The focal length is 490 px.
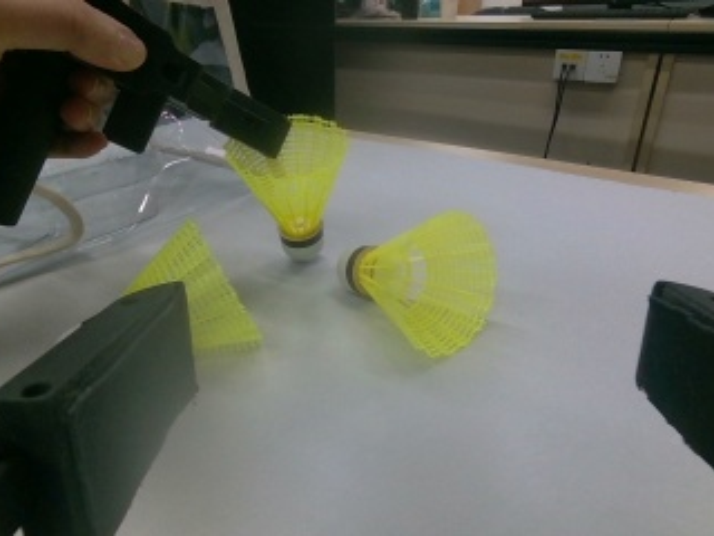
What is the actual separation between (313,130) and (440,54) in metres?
1.56

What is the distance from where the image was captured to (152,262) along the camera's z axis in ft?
0.68

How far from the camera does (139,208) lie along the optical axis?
38.6 centimetres

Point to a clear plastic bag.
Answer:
(126,188)

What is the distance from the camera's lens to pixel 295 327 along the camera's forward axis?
24.4 cm

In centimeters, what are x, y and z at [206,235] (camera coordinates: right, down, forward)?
(-10.5, -2.3, 34.3)

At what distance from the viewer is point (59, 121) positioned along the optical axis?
0.23 meters

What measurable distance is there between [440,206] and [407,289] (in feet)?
0.44

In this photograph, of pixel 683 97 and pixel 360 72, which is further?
pixel 360 72

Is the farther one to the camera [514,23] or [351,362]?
[514,23]

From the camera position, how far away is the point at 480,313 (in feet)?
0.77

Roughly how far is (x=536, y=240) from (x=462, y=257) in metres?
0.10

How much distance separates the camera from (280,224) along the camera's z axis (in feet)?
0.94

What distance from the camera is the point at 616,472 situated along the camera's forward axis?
16.2cm

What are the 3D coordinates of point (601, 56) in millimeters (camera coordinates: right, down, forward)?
(712, -615, 1380)

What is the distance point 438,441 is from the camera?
0.18 m

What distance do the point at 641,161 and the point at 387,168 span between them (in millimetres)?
1292

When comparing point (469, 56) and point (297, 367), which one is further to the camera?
point (469, 56)
